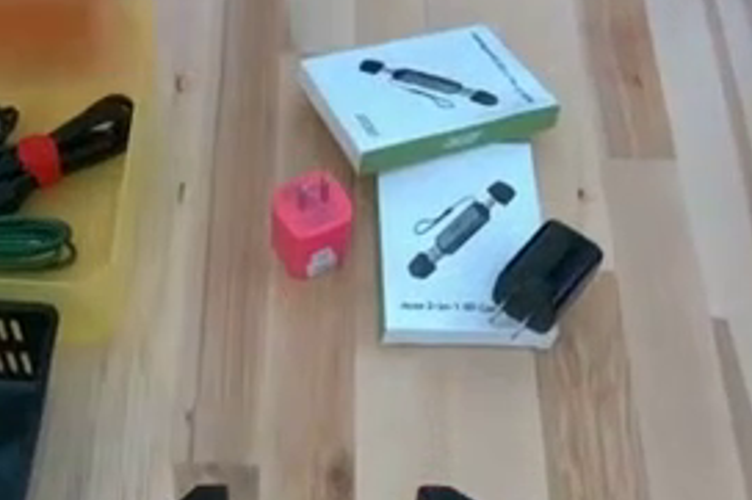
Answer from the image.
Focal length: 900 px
Input: What's the actual width across the pink-red plug cube at (311, 203)?
[a] 3.7cm
[b] 2.1cm
[c] 1.2cm
[d] 0.7cm
Output: [a]
